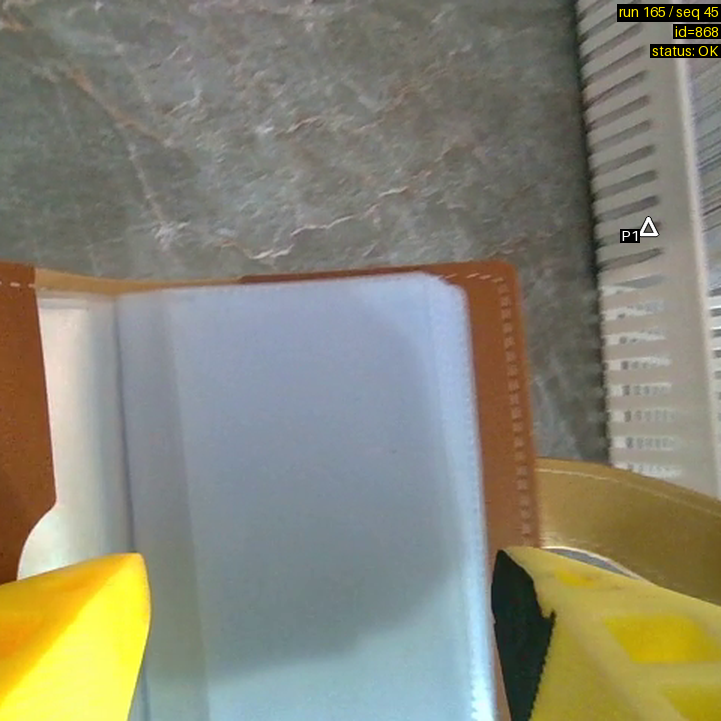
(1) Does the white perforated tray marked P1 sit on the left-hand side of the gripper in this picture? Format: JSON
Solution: {"result": false}
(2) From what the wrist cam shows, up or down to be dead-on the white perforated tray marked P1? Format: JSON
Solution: {"result": "up"}
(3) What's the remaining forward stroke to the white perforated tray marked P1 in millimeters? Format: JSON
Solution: {"result_mm": 145}
